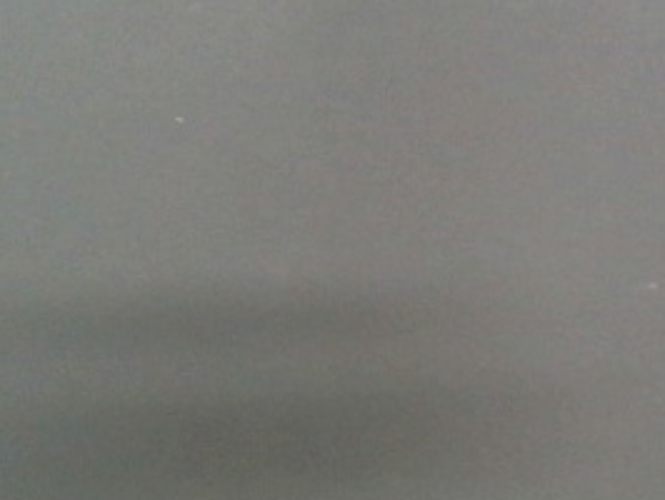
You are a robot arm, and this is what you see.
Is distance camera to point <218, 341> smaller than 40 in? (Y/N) Y.
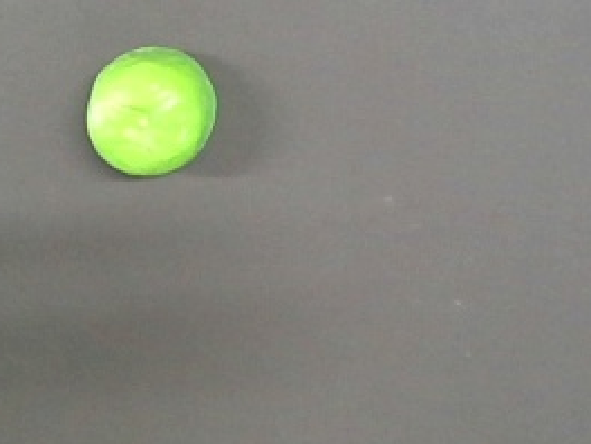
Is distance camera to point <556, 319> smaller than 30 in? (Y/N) Y.
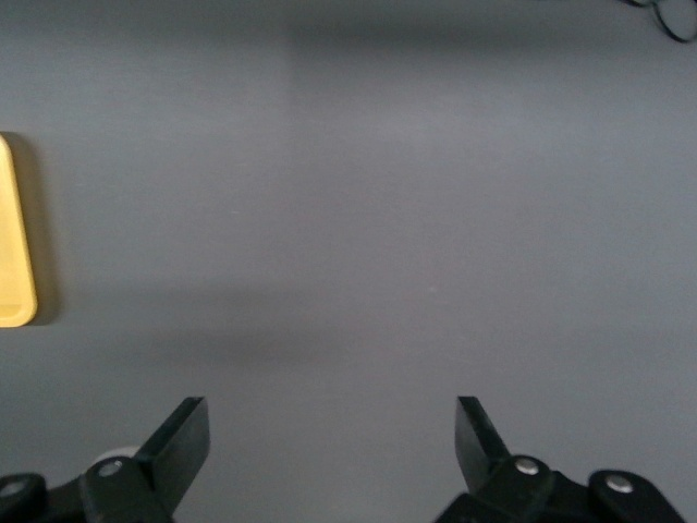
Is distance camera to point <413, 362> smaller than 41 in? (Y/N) Y.
